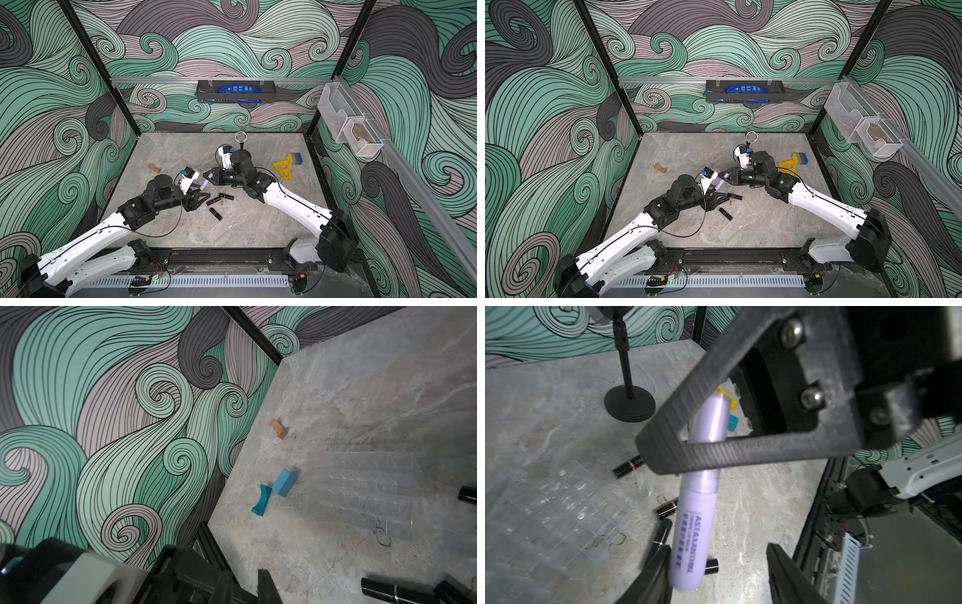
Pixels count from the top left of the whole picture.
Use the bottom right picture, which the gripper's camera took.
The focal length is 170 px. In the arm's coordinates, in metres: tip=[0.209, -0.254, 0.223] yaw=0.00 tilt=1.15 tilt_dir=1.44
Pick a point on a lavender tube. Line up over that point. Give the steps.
Lavender tube: at (691, 538)
Where the gripper would land: (679, 581)
Offset right in the picture: about -0.021 m (as if seen from straight overhead; perspective puts the point's pixel right of the landing spot)
Offset up in the picture: about -0.001 m
Picture right, in the arm's axes = (cos(yaw), sin(yaw)) = (cos(0.00), sin(0.00)) = (1.000, 0.000)
Picture up, in the arm's axes = (-sin(yaw), cos(yaw)) = (0.000, 1.000)
Move = offset right * picture right + offset up * picture up = -0.021 * (1.000, 0.000) + (-0.001) * (0.000, 1.000) = (-0.021, -0.001) m
Goal = tip + move = (0.209, -0.254) + (-0.021, -0.001) = (0.188, -0.255) m
Length of the move = sqrt((-0.021)^2 + (-0.001)^2) = 0.021 m
Lined up already (within 0.02 m)? 0.021 >= 0.02, so no
